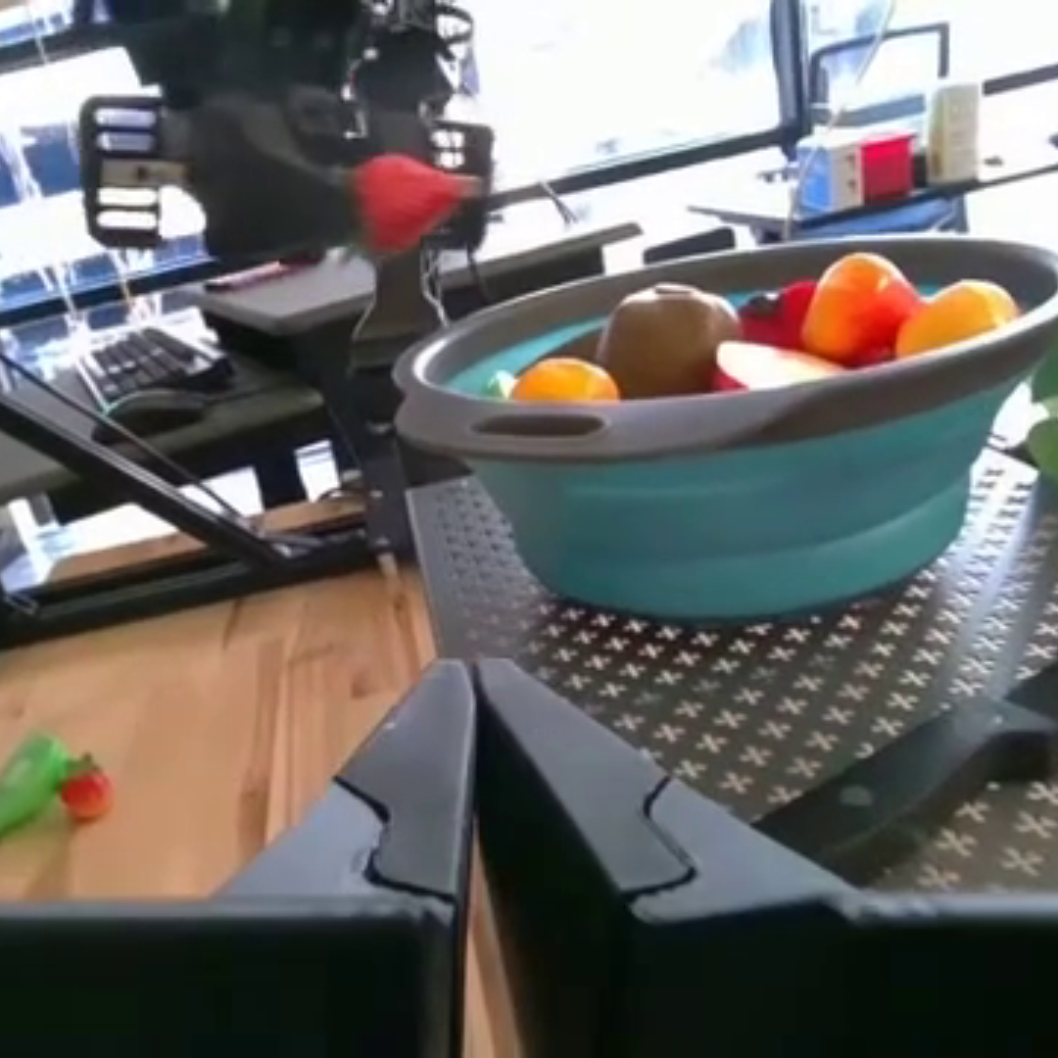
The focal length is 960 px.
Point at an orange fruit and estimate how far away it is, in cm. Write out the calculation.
Position in the image: (559, 380)
Edge pixels: (518, 380), (612, 380)
Apparent span = 612 - 518 = 94 px
Physical span ~ 2.4 cm
Distance = focal length * physical span / apparent span = 960 * 2.4 / 94 = 24.5 cm
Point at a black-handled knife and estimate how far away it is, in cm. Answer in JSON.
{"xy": [865, 818], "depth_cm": 18.0}
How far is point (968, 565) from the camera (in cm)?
27.8
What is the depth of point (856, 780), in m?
0.188
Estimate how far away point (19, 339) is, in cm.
341.9
